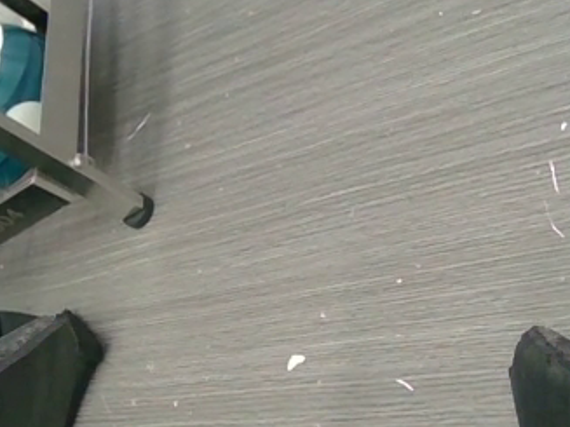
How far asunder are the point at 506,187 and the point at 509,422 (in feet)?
0.352

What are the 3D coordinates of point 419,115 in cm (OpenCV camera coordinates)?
(7.0, -5.0, 39.2)

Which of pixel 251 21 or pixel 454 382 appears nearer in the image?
pixel 454 382

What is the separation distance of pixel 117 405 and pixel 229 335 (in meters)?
0.089

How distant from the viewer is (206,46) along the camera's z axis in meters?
0.534

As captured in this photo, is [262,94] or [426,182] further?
[262,94]

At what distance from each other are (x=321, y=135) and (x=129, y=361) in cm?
17.7

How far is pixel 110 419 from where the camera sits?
0.444 meters

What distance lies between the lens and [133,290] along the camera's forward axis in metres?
0.478

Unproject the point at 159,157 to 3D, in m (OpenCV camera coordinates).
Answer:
(-0.084, -0.037, 0.515)

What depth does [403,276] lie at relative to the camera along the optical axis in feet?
1.179

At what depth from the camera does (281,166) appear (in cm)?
44.0

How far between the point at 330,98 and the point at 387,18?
2.21 inches

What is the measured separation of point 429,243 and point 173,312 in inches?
6.61

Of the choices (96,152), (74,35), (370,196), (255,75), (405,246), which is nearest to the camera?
(405,246)

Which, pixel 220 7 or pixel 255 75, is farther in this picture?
pixel 220 7

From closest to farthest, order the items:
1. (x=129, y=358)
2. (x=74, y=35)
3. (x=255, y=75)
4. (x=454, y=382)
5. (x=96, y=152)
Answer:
(x=454, y=382), (x=129, y=358), (x=255, y=75), (x=74, y=35), (x=96, y=152)

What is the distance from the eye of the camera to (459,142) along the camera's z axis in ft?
1.214

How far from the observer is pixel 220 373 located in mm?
405

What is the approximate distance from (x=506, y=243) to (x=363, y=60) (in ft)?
0.500

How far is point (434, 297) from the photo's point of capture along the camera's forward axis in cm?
34.4

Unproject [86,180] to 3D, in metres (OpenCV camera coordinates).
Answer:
(-0.121, -0.020, 0.465)

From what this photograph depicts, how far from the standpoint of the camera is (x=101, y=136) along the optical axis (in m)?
0.571
